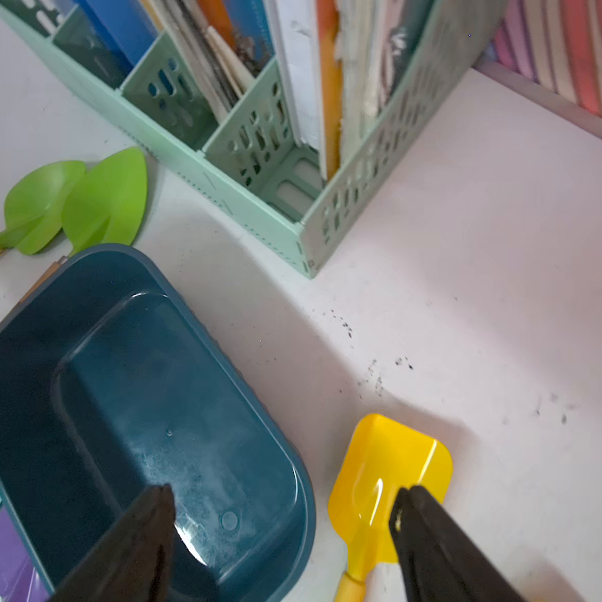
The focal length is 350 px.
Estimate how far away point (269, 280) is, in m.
0.289
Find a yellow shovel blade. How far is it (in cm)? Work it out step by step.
Position in the image: (393, 459)
Endpoints: (350, 576), (414, 430)
Size in pixels = √((414 − 350)² + (576 − 430)²) = 159 px
Actual size ≈ 10.1 cm
Depth = focal length × actual size / size in pixels = 350 × 10.1 / 159 = 22.2 cm
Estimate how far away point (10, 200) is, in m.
0.338
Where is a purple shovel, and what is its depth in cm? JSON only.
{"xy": [11, 575], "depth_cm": 27.3}
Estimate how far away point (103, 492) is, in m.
0.275
